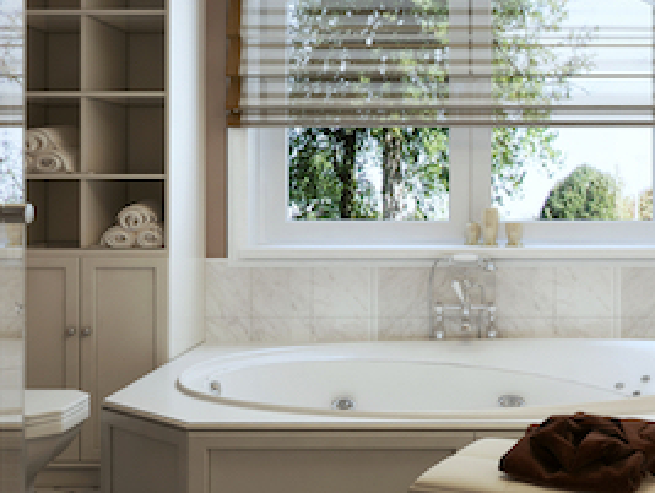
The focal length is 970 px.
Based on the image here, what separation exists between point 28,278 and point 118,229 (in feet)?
1.22

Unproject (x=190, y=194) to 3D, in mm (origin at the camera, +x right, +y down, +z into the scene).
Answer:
(-520, -207, 3894)

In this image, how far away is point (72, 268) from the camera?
149 inches

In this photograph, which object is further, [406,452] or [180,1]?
[180,1]

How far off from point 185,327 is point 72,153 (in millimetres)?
786

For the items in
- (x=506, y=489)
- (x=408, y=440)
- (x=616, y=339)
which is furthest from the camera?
(x=616, y=339)

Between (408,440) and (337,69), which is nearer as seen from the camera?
(408,440)

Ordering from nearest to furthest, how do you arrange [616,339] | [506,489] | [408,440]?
[506,489] < [408,440] < [616,339]

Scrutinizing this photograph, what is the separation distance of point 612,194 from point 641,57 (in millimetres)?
582

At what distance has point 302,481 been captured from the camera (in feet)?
9.07

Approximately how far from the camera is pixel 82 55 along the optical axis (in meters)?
3.72

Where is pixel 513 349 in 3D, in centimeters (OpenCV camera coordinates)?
(71, 39, 365)

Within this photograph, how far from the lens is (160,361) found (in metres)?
3.70

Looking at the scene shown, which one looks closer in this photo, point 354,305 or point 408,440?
point 408,440

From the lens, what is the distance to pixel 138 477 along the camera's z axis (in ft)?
9.75

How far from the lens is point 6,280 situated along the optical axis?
1.80 meters

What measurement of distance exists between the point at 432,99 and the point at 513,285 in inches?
32.4

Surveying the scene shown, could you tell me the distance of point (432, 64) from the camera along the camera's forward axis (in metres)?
3.90

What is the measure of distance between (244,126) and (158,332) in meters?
0.90

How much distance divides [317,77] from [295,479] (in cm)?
179

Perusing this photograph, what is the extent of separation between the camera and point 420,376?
3.61 metres

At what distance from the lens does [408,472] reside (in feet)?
8.96

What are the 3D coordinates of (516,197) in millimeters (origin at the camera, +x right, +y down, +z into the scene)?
(793, -205, 3988)
